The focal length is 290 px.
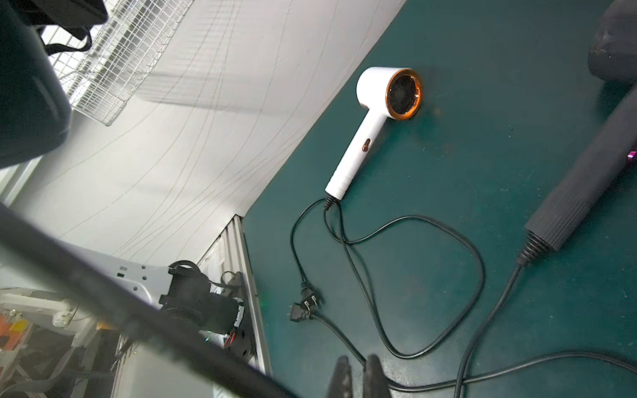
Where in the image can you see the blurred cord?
(111,301)

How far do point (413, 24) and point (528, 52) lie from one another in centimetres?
33.1

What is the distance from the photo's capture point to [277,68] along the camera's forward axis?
70.4 cm

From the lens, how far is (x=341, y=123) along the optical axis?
66.7 cm

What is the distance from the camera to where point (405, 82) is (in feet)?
1.571

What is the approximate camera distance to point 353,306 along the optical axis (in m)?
0.395

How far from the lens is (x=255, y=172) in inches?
31.49

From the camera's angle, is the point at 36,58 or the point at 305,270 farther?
the point at 305,270

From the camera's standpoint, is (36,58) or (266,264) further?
(266,264)

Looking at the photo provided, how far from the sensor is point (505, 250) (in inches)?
11.17

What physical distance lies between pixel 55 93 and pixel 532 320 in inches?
14.01

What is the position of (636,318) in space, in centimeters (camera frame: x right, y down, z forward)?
(24.6, 8.7, 19.1)

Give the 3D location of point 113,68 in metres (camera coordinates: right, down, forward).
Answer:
(-0.382, -0.229, 0.606)

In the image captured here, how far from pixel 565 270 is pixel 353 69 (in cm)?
65.0

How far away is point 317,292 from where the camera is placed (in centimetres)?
46.2

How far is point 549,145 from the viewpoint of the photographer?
0.987 feet

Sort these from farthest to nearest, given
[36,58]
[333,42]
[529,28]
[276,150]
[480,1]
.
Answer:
[276,150], [333,42], [480,1], [529,28], [36,58]

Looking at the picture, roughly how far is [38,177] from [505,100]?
0.881 meters
